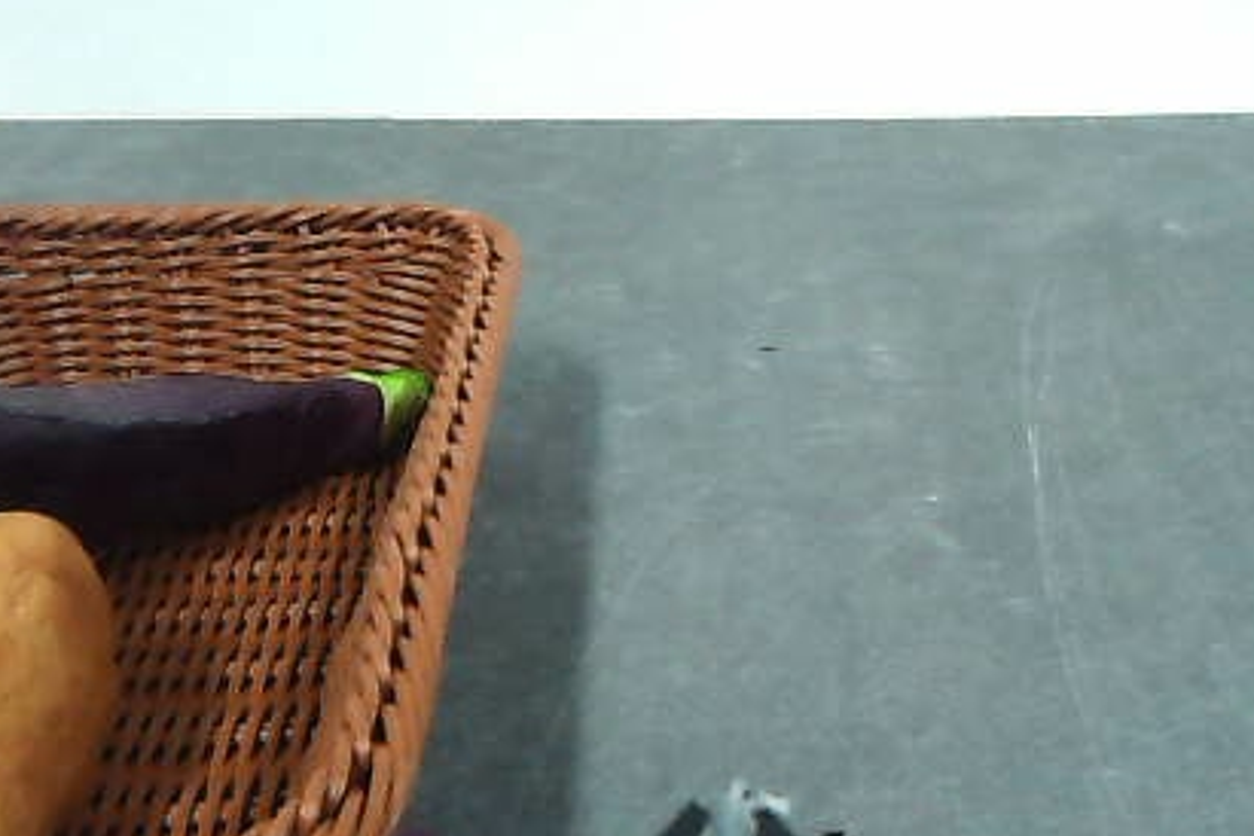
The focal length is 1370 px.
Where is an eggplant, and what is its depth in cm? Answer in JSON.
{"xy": [178, 450], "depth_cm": 32.8}
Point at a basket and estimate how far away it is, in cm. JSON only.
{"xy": [285, 630], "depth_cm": 33.1}
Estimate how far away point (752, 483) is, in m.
0.418
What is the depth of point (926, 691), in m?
0.337
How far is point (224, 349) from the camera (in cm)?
42.0
